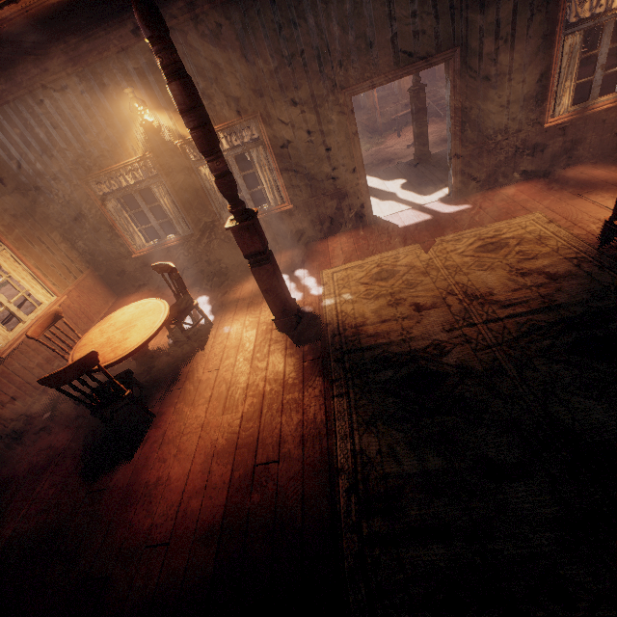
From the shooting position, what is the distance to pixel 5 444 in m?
4.41

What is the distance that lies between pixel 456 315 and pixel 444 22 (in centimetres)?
426

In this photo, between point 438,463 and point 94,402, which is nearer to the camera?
point 438,463

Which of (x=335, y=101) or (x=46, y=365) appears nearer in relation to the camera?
(x=335, y=101)

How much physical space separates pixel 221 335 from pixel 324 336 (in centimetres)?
175

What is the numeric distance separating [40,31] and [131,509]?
17.3 ft

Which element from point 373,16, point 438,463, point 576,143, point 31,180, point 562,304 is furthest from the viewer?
point 31,180

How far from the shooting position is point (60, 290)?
5.98 m

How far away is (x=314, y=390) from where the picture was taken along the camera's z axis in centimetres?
348

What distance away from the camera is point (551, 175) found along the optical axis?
5.49m

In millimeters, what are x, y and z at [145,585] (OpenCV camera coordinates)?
(-1327, 2251, 2506)

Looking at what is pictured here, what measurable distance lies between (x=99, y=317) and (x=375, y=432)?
6.46 metres

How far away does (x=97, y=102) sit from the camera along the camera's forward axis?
4973 mm

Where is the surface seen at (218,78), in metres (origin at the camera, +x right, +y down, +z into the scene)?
(-1.40, -3.57, 4.79)

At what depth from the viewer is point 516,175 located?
5.68 m

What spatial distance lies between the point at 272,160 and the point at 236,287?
2377mm

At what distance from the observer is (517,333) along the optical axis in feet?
10.5

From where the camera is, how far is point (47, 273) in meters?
5.83

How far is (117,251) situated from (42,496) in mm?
4690

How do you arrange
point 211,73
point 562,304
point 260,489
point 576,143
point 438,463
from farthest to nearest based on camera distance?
point 576,143 → point 211,73 → point 562,304 → point 260,489 → point 438,463

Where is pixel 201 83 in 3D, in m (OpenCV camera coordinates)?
(-1.67, -3.52, 4.83)

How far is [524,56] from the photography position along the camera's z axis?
4.66 m
